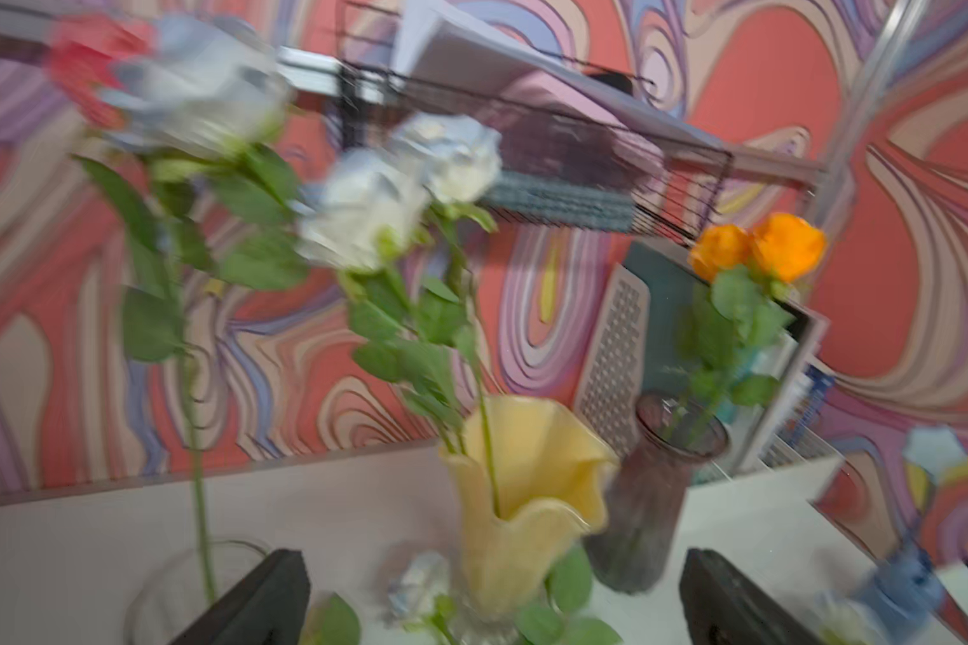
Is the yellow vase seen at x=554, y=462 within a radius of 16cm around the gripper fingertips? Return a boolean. False
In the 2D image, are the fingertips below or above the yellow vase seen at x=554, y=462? Below
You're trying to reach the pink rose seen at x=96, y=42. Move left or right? left
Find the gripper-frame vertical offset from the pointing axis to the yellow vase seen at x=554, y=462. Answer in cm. down by 20.0
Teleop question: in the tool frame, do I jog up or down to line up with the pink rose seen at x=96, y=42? up
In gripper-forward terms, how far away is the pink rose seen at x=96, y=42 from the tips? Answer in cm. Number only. 20.6
